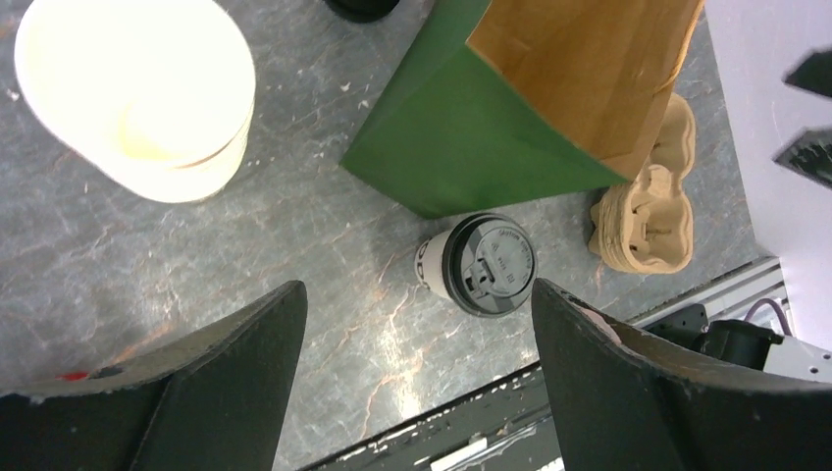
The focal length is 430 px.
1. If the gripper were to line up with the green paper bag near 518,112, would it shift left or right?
right
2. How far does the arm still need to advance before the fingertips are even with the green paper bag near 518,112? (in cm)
9.2
